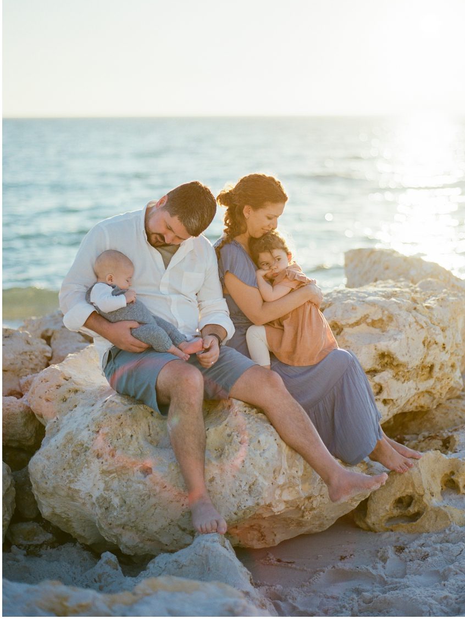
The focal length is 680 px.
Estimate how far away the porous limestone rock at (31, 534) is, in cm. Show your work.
Edges: (6, 537), (53, 533)
Actual span ~ 27.8 cm
Apparent span = sqrt((53 - 6)**2 + (537 - 533)**2) = 47 px
Distance from the camera = focal length * actual span / apparent span = 680 * 27.8 / 47 = 402.2 cm
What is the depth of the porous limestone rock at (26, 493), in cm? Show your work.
Edges: (16, 470), (29, 520)
Actual span ~ 31.9 cm
Apparent span = sqrt((29 - 16)**2 + (520 - 470)**2) = 52 px
Distance from the camera = focal length * actual span / apparent span = 680 * 31.9 / 52 = 417.2 cm
